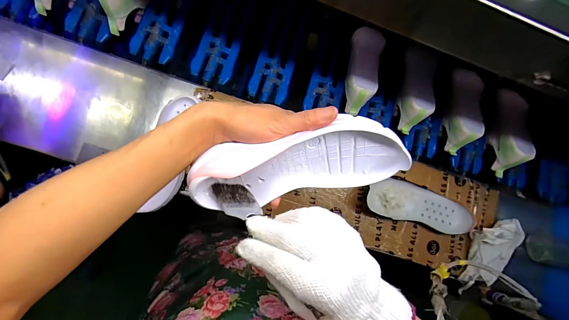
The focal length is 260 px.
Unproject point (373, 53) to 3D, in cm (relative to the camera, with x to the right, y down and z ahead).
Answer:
(20.7, -24.8, 60.8)

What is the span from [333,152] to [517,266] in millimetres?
682

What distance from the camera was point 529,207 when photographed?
27.75 inches

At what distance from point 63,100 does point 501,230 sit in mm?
970

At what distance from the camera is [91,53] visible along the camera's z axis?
1.713 ft

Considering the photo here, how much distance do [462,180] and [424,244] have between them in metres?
0.188

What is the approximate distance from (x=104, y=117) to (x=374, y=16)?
0.614 metres

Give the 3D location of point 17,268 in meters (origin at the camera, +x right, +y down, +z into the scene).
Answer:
(-0.185, 0.075, 0.182)

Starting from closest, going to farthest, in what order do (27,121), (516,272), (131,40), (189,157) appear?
(189,157), (27,121), (131,40), (516,272)

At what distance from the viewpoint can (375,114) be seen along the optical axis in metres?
0.652

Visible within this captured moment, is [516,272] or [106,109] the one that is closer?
[106,109]

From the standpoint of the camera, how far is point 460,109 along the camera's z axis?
0.639 metres

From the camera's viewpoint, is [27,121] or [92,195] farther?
[27,121]

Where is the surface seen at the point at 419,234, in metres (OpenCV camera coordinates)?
(0.319, 0.176, 0.622)

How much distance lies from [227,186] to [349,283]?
0.157m

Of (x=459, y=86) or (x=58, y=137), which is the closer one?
(x=58, y=137)

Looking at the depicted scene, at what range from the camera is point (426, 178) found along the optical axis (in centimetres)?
63.7

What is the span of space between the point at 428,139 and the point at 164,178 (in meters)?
0.653

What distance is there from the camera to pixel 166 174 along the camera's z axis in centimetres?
24.9

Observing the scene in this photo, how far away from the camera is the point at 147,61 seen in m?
0.577

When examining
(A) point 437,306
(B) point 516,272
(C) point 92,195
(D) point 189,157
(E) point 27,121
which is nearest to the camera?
(C) point 92,195

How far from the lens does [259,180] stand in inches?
11.54

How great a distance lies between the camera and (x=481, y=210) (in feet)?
2.121
